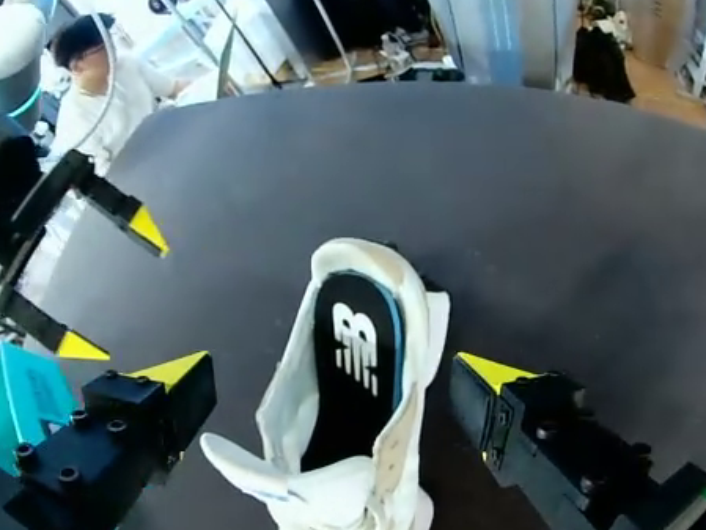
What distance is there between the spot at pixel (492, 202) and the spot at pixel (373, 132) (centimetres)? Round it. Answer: around 17 cm
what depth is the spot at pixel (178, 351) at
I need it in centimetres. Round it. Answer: around 35 cm
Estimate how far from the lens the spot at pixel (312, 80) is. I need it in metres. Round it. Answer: around 1.85 m
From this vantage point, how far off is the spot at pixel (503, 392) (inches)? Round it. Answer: around 3 in
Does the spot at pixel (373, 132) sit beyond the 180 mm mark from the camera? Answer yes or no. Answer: yes
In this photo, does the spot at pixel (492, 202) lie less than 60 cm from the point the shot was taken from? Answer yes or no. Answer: yes
